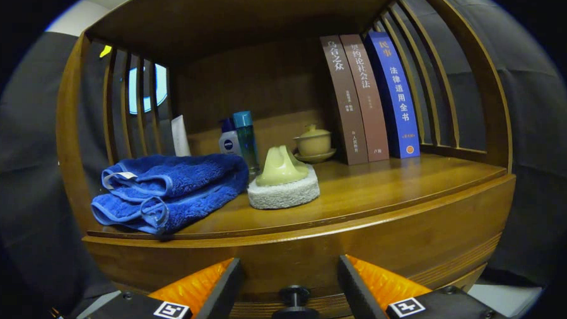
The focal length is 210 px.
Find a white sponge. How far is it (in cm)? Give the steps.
Position in the image: (288, 195)
Opposite edges: (249, 200), (317, 180)
Apparent size = sqrt((317 - 249)**2 + (200 - 180)**2) = 71 px
True size ~ 6.9 cm
Depth = focal length * true size / apparent size = 210 * 6.9 / 71 = 20.4 cm
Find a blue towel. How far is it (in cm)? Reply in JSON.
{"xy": [168, 190], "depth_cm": 17.4}
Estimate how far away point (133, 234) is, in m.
0.16
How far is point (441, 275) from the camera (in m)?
0.13
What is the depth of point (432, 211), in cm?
12.5
